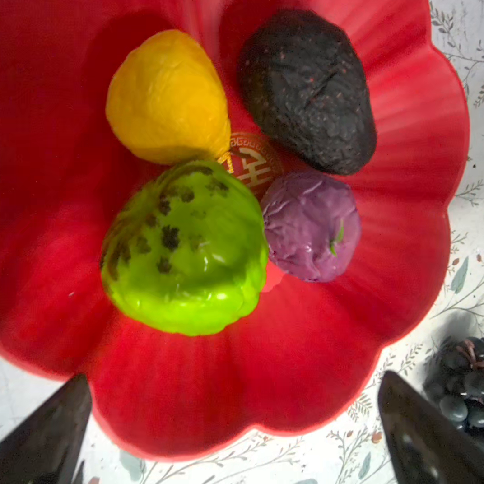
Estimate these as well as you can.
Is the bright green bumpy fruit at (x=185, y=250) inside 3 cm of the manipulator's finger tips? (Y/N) N.
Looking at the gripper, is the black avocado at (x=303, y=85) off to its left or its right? right
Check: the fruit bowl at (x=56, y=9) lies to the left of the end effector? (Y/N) Y.
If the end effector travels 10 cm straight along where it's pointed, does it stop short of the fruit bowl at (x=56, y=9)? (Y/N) N.
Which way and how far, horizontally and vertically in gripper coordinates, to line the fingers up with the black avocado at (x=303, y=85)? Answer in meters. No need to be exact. 0.03 right, then 0.08 up
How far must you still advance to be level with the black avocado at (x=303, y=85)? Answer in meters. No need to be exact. 0.09
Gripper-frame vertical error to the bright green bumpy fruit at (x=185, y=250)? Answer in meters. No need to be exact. 0.03 up
